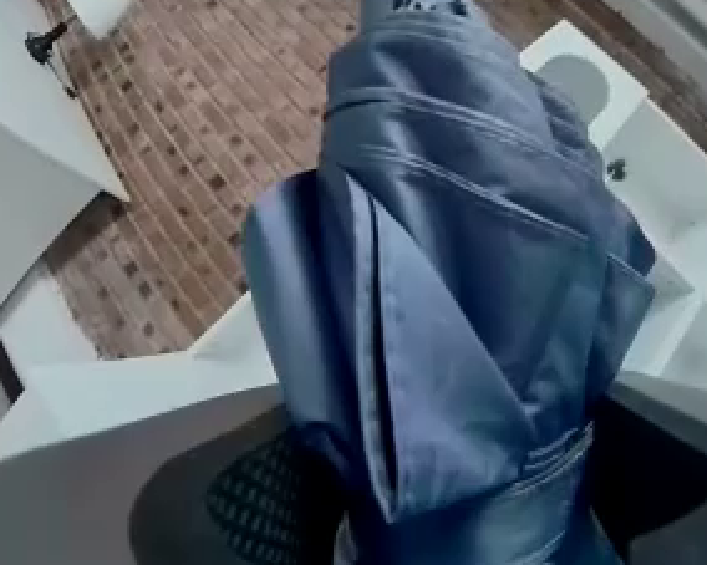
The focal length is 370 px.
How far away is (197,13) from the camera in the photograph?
3.764 feet

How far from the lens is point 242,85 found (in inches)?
43.04

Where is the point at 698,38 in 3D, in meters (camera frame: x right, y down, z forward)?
(1.180, -0.827, 0.767)

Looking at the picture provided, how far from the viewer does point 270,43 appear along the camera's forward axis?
1.100 meters

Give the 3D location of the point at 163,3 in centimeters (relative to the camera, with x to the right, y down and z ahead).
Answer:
(-78.7, -97.7, 117.3)

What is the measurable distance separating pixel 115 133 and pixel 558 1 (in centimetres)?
165.0

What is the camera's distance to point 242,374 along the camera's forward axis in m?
0.871

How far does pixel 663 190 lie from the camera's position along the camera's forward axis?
2.589ft

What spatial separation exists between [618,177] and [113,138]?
1506 mm

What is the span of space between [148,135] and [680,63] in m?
1.969

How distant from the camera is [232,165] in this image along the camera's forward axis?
3.518ft

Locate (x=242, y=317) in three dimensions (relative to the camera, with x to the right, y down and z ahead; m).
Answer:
(-0.214, 0.070, 0.763)

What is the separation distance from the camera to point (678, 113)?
3.064 ft

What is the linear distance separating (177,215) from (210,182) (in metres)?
0.130

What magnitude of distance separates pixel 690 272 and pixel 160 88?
5.348 ft

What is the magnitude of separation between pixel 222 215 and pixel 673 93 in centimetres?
161.3

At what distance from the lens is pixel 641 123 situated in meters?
0.711

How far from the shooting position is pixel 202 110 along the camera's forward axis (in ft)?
3.613
